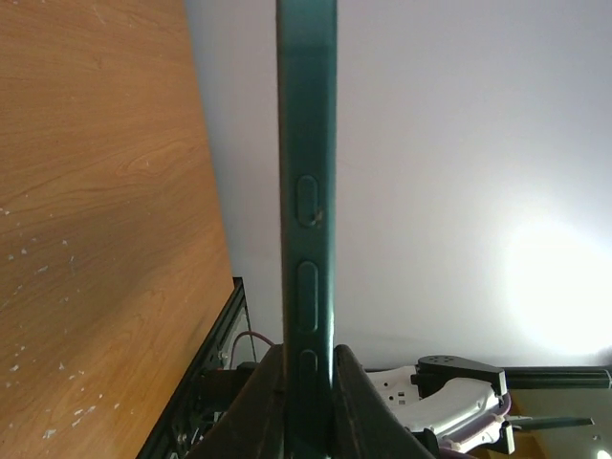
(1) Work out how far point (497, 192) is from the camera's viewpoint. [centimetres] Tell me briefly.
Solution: The camera sees point (497, 192) at a depth of 75.3 cm.
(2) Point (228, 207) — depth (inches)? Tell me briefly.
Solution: The distance from the camera to point (228, 207) is 32.1 in.
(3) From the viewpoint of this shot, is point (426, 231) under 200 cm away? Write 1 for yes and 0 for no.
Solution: 1
